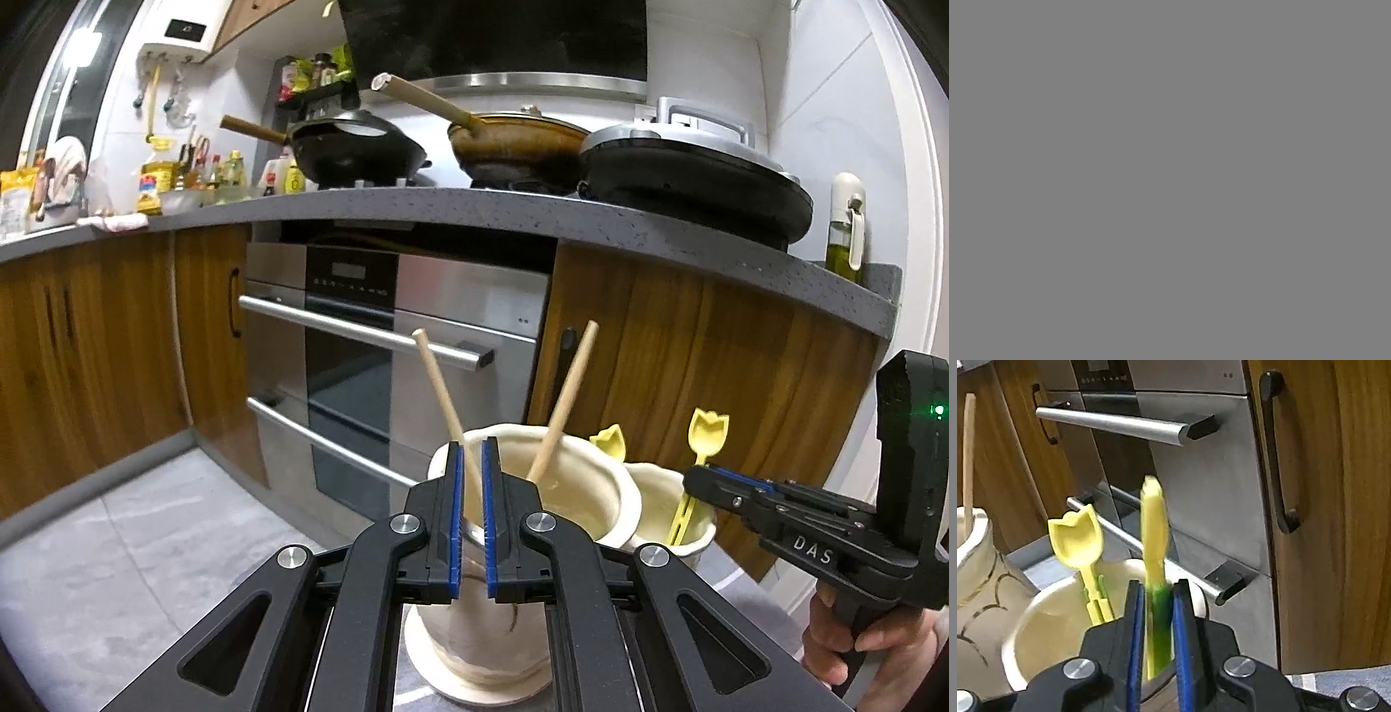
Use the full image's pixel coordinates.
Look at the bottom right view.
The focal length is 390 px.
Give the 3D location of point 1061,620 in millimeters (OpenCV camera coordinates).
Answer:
(-49, 38, 164)

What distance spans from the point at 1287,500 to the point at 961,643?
310mm

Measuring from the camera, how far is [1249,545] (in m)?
0.45

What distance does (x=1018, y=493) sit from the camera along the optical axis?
128.5 centimetres

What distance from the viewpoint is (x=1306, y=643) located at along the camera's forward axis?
0.45m

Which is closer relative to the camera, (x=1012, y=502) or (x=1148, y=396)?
(x=1148, y=396)

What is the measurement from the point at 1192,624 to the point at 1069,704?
4.0cm

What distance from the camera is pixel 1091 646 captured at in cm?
9.3

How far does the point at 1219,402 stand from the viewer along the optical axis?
0.37 metres

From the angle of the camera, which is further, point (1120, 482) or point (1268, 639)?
point (1120, 482)

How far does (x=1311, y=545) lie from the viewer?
1.200 ft

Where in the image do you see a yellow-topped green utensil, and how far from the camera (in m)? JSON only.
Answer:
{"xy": [1157, 527], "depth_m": 0.122}

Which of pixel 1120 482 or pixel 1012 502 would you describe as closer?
pixel 1120 482

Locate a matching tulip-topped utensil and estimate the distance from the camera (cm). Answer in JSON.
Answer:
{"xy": [1075, 537], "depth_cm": 16.5}

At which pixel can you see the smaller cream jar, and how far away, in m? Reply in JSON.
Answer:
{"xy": [1045, 642], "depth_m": 0.157}

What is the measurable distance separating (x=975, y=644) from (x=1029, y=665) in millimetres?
23

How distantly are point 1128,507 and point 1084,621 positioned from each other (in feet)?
1.76

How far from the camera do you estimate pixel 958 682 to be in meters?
0.13

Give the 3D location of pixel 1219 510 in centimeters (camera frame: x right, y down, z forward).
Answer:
(5.5, -3.1, 46.6)

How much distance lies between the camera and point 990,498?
122.8cm
